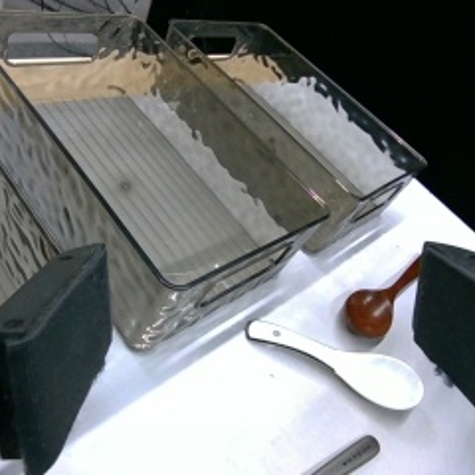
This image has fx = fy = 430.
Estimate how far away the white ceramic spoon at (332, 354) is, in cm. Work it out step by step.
Real span ~ 12.1 cm
Edge pixels: (269, 322), (420, 398)
Span in the image = sqrt((420 - 269)**2 + (398 - 322)**2) = 169 px
Distance = focal length * real span / span in the image = 430 * 12.1 / 169 = 30.8 cm
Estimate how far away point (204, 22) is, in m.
0.451
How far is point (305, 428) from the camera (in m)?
0.281
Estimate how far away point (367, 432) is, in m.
0.297
